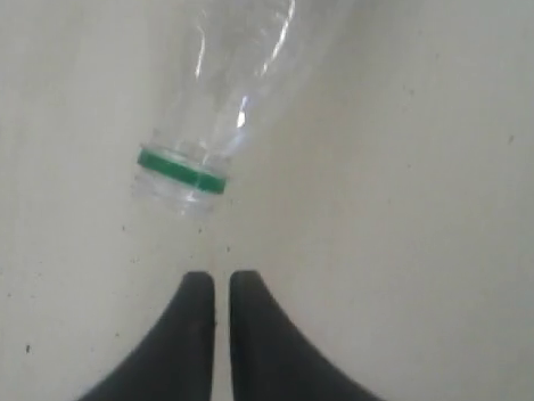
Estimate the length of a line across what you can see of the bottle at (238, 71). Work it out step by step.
Physical span ~ 4.6 cm
Edge pixels: (185, 45), (291, 98)
Apparent span = sqrt((291 - 185)**2 + (98 - 45)**2) = 119 px
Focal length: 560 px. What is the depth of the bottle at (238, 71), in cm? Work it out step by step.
Distance from the camera = focal length * physical span / apparent span = 560 * 4.6 / 119 = 21.6 cm
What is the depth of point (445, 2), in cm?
20.9
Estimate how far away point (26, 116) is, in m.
0.23
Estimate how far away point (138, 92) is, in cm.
22.2
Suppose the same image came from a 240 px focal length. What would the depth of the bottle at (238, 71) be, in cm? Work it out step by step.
Distance from the camera = focal length * physical span / apparent span = 240 * 4.6 / 119 = 9.3 cm
